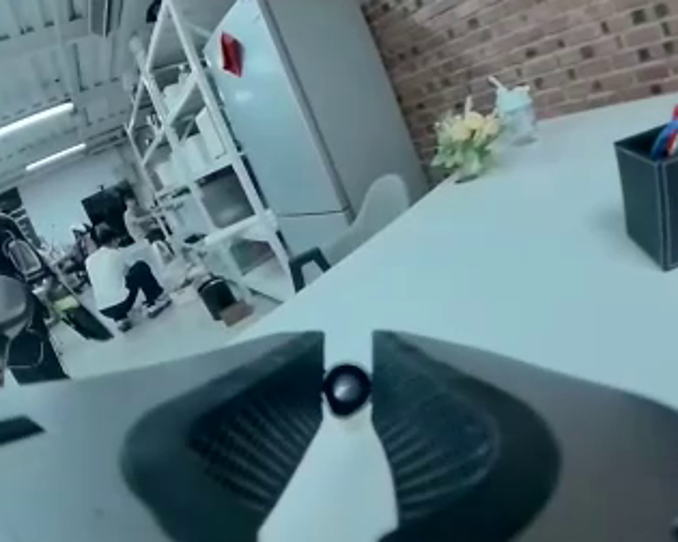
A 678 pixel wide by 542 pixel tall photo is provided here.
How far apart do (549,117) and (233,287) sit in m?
2.395

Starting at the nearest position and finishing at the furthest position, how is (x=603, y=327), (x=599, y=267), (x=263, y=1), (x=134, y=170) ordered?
(x=603, y=327) < (x=599, y=267) < (x=263, y=1) < (x=134, y=170)

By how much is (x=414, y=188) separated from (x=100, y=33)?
3167 mm

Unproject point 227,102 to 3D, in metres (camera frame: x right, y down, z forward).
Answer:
(-0.511, -0.720, 1.258)

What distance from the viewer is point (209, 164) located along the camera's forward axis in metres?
1.774

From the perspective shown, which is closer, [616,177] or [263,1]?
[616,177]

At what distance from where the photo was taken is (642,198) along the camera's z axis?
0.252m

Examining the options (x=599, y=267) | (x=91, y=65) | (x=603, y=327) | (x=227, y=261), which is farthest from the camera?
(x=91, y=65)

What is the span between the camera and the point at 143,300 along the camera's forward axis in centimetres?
320.5

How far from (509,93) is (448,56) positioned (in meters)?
0.526

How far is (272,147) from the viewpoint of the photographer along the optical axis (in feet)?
3.969

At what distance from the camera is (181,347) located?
235.7cm

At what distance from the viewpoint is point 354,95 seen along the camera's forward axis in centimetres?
112.3

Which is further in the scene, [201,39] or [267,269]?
[267,269]

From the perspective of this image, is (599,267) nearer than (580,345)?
No

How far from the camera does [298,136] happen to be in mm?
1060

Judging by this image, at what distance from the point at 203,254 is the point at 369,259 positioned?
238.5 centimetres

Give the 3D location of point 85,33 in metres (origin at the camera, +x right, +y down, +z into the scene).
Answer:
(-2.534, -2.064, 2.093)

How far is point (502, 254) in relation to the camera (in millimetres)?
422

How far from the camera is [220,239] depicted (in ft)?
6.278

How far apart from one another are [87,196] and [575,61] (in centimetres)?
589.8

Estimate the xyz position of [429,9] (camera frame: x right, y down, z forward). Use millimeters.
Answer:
(367, -1008, 971)

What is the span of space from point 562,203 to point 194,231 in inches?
110.39
